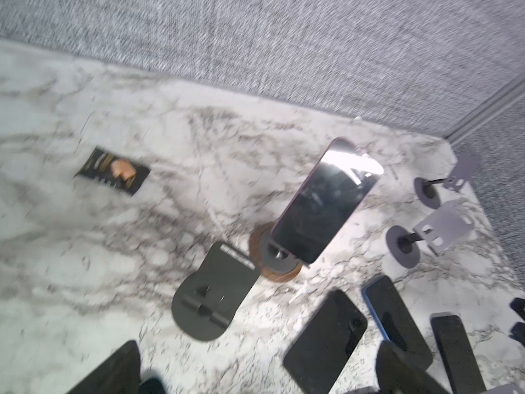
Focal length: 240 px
If a divider is placed between the black snack packet near <120, 173> and the phone near <384, 302>, on which side of it in the image does the phone near <384, 302> end up, right or left? -> right
From the point of view of a person staring straight into this camera, is the phone near <384, 302> toward their left or right? -> left
Reading the photo as a north-up map, which of the phone near <384, 302> or the black snack packet near <120, 173> would you reach first when walking in from its southern edge? -> the phone
If you stood behind the camera looking the way it points, which hand would be on the side of the black snack packet near <120, 173>: right or left? -> left
